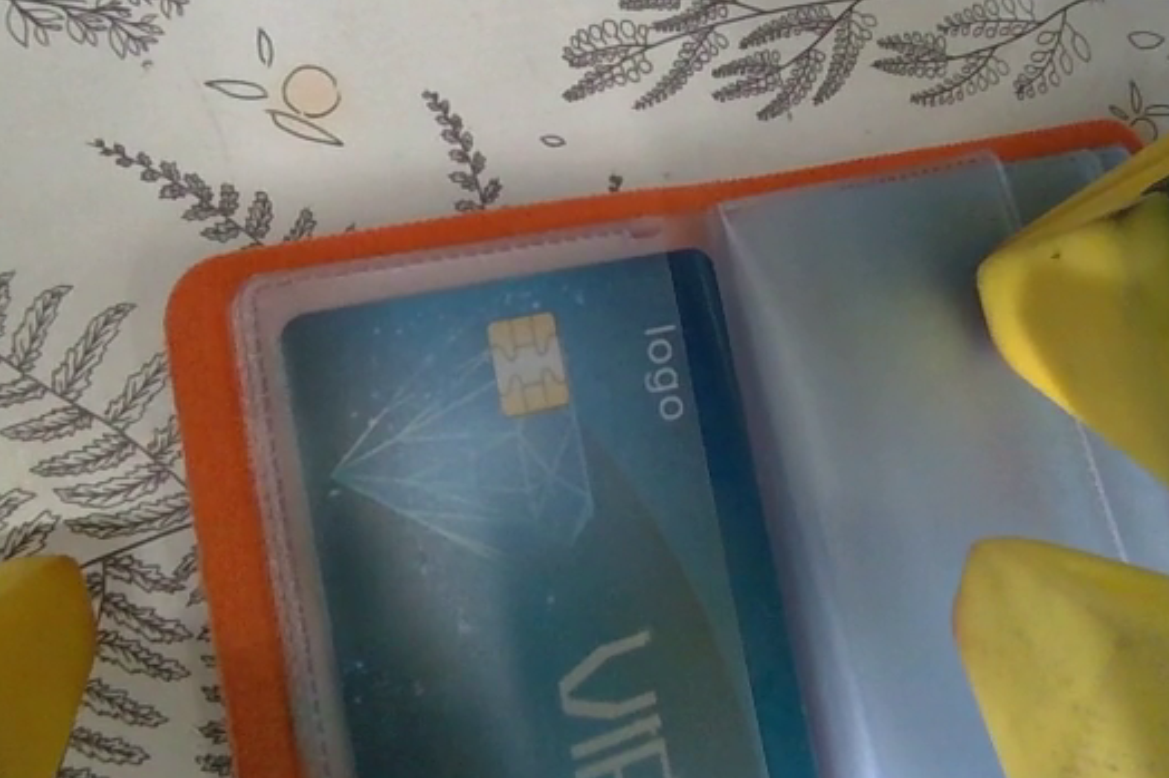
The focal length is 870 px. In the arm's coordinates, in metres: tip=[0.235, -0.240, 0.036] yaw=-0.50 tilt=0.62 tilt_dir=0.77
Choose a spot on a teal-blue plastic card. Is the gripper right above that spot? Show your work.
Teal-blue plastic card: pixel (520, 585)
Going straight down, the gripper lands at: (511, 580)
Offset right in the picture ≈ 0.001 m
Offset up in the picture ≈ 0.000 m
Picture right, in the arm's axes = (cos(yaw), sin(yaw)) = (cos(-0.50), sin(-0.50)) = (0.878, -0.479)
Picture up, in the arm's axes = (-sin(yaw), cos(yaw)) = (0.479, 0.878)
Move = offset right × picture right + offset up × picture up = 0.001 × (0.878, -0.479) + 0.000 × (0.479, 0.878) = (0.001, 0.000) m
Goal = tip + move = (0.235, -0.240) + (0.001, 0.000) = (0.236, -0.240) m
Distance to move = √(0.001² + 0.000²) = 0.001 m
Lined up (within 0.02 m)? 0.001 < 0.02, so yes
